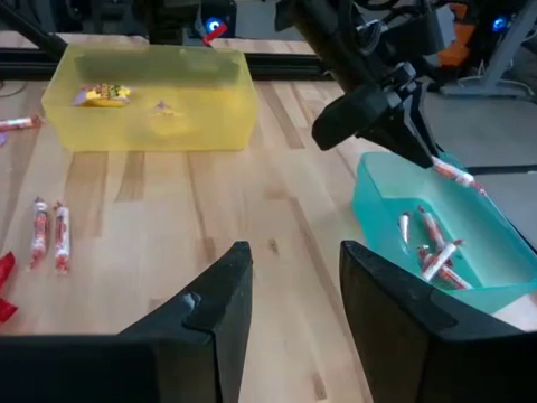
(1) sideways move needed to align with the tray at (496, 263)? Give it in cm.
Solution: right 22.5 centimetres
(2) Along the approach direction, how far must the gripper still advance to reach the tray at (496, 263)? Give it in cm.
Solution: 23.6 centimetres
